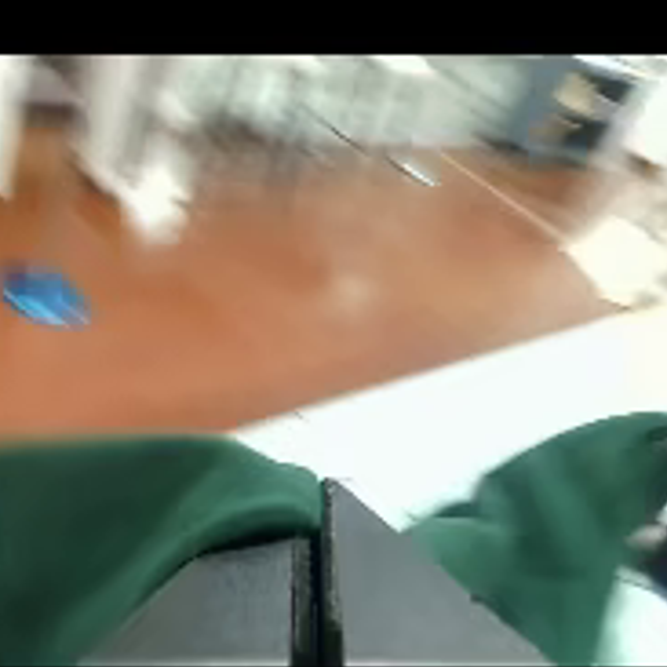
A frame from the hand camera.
The distance from the camera to pixel (646,563) is 122.2 centimetres.
Relative to pixel (300,453), pixel (431,395) is further back by 26.4 centimetres.
Looking through the camera, pixel (359,475) is about 113.8 centimetres away.
Pixel (410,468) lies at roughly 119.6 centimetres from the camera.
The estimated depth of pixel (348,461) from the camera is 115.5 centimetres.
The distance from the camera to pixel (636,614) is 112.0 centimetres.
